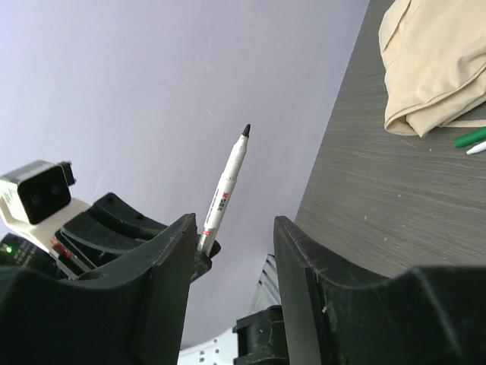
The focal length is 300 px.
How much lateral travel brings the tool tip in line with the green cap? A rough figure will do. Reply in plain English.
Centering the tool tip on the green cap calls for a sideways translation of 270 millimeters to the right.
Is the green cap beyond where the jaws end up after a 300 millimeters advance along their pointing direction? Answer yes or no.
No.
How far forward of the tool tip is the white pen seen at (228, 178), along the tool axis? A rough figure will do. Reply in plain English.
The gripper's remaining advance to be level with the white pen seen at (228, 178) is 36 millimeters.
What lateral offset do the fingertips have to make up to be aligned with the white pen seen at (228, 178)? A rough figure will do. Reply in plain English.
The lateral move that lines the hand up with the white pen seen at (228, 178) is 4 millimeters to the left.
